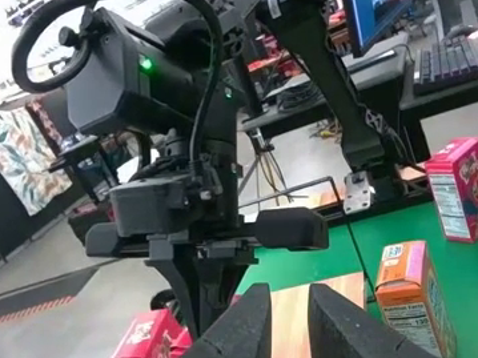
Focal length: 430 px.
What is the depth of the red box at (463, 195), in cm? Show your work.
Real size ≈ 13.5 cm
Endpoints: (450, 141), (475, 239)
Size in pixels = √((475 - 450)² + (239 - 141)²) = 101 px
Distance from the camera = focal length × real size / size in pixels = 430 × 13.5 / 101 = 57.5 cm
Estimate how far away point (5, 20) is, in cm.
524.8
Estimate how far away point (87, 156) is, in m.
4.491
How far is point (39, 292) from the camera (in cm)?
402.8
